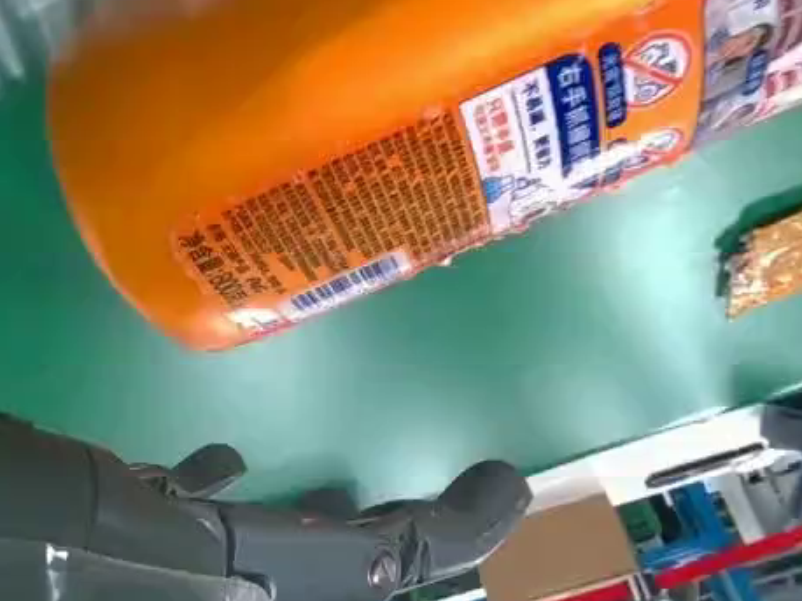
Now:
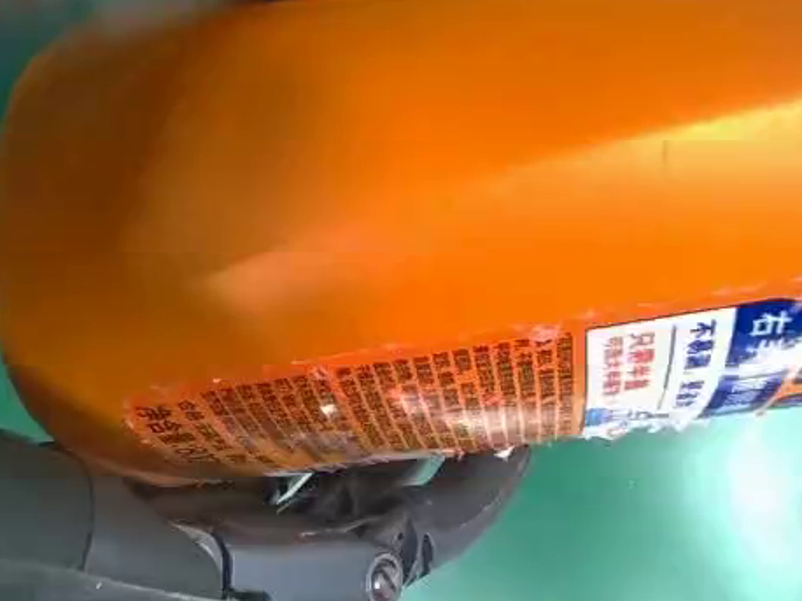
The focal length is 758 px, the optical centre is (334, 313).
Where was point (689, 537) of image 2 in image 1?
[609, 289]
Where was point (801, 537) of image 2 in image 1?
[707, 274]
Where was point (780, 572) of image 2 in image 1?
[686, 306]
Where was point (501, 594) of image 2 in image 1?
[453, 360]
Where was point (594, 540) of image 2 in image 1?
[530, 303]
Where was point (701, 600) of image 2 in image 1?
[620, 340]
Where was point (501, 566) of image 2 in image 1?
[453, 336]
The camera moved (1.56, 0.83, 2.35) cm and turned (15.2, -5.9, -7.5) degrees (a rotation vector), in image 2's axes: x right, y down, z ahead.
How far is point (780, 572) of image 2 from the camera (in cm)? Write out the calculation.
Same point in image 1: (686, 306)
Lens distortion: small
With the camera's turn undone = (686, 306) rotated by (-15.2, 5.9, 7.5) degrees = (788, 574)
Disparity in x = 788 - 780 = 8 px, too small to triangulate
Depth ~ 37.0 cm
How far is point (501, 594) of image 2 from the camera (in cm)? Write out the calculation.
Same point in image 1: (453, 360)
Lens distortion: small
With the camera's turn undone = (453, 360) rotated by (-15.2, 5.9, 7.5) degrees = (522, 596)
Disparity in x = 522 - 501 = 21 px
Pixels from centre = 522 - 334 = 188 px
Depth = (focal length * move right - pixels from centre * move ahead) / disparity = (758 * 1.56 - 188 * 2.35) / 21 = (1182.48 - 441.8) / 21 = 740.68 / 21 = 35.3 cm
